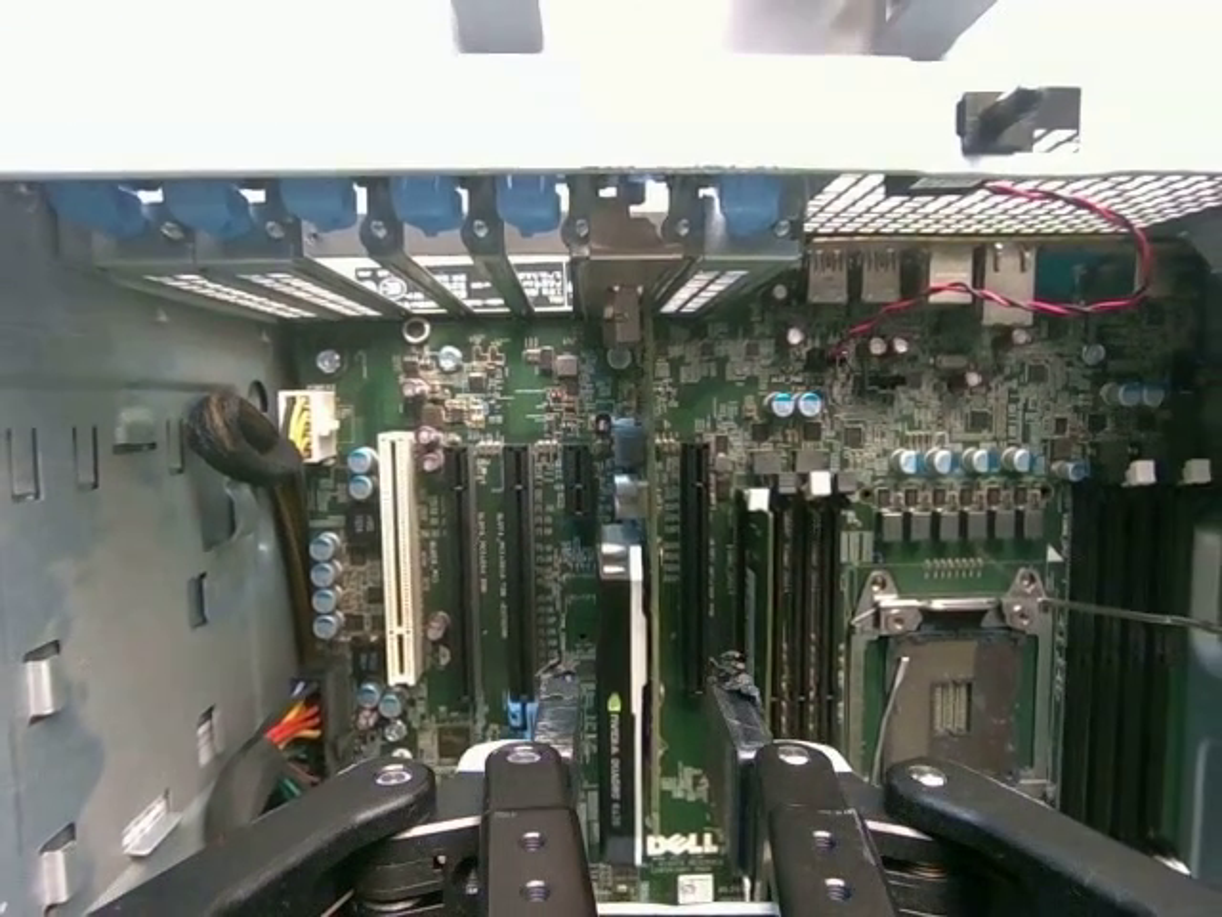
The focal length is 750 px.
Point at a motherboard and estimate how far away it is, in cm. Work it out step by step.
Position in the image: (791, 507)
Edge pixels: (321, 641), (1070, 527)
Apparent span = sqrt((1070 - 321)**2 + (641 - 527)**2) = 758 px
True span ~ 27.4 cm
Depth = focal length * true span / apparent span = 750 * 27.4 / 758 = 27.1 cm
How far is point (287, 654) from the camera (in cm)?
26.1
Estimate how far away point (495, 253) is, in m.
0.154
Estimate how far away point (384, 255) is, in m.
0.152
